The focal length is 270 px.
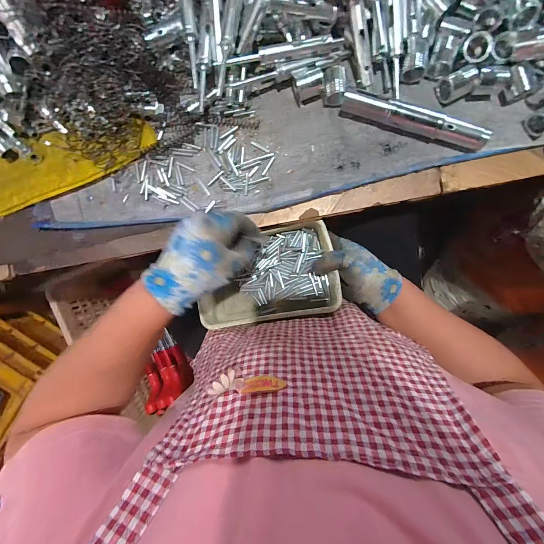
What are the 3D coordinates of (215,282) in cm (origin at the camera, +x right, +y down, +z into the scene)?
(-5.8, 1.0, 27.7)

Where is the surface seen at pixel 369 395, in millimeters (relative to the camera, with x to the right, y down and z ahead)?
(84, 107, 236)

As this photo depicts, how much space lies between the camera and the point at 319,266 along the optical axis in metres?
0.371

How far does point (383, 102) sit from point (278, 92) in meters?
0.135

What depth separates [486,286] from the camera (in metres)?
0.731

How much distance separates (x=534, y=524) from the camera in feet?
0.508

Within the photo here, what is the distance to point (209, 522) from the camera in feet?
0.541

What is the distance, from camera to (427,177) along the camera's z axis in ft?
1.166

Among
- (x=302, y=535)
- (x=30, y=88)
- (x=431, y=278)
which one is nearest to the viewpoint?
(x=302, y=535)

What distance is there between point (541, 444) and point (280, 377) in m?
0.199

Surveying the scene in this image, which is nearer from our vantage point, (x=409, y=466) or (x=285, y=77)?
(x=409, y=466)

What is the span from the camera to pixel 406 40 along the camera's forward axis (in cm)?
32.3

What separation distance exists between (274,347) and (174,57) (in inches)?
15.32

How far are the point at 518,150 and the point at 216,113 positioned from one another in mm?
388

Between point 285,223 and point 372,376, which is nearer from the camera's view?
point 372,376

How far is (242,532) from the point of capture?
0.520ft

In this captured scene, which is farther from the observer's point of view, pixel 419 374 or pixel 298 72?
pixel 298 72

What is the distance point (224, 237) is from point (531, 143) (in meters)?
0.391

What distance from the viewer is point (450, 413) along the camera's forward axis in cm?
22.0

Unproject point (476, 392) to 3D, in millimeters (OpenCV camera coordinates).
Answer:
(199, 116, 264)

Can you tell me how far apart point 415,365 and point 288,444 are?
15.2cm

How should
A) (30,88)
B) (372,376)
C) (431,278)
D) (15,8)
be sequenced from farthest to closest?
1. (431,278)
2. (30,88)
3. (15,8)
4. (372,376)

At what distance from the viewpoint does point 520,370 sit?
34.4 cm
